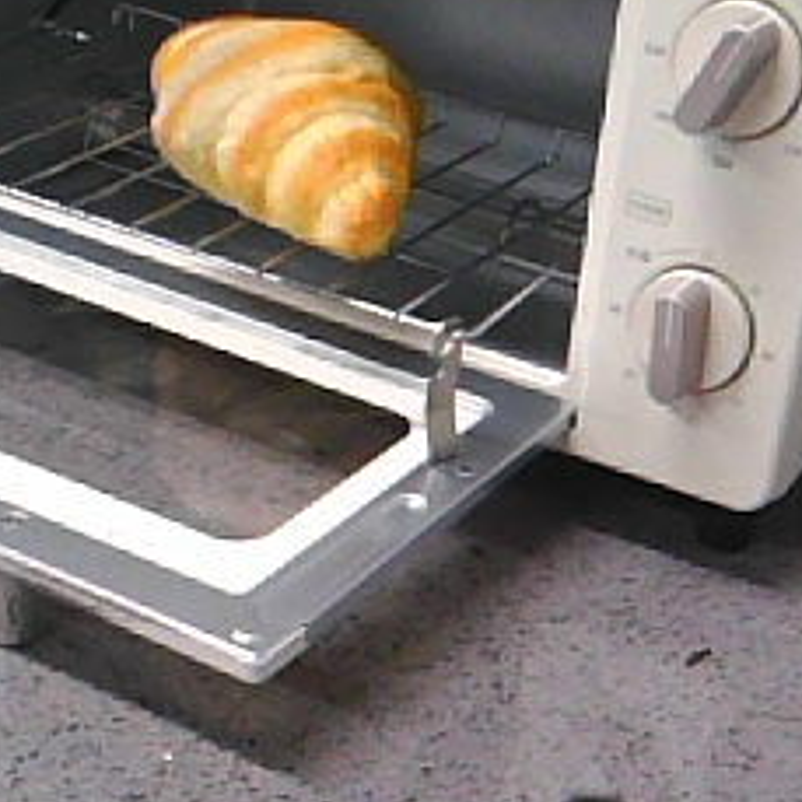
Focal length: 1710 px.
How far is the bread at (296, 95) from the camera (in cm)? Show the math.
True span: about 6.8 cm
Opposite edges: (245, 215), (328, 22)
Span in the image = sqrt((328 - 245)^2 + (215 - 22)^2) = 210 px
Depth = focal length * true span / span in the image = 1710 * 6.8 / 210 = 55.4 cm
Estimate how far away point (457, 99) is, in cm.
76.0
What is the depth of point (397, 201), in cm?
50.9
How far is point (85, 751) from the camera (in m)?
0.404
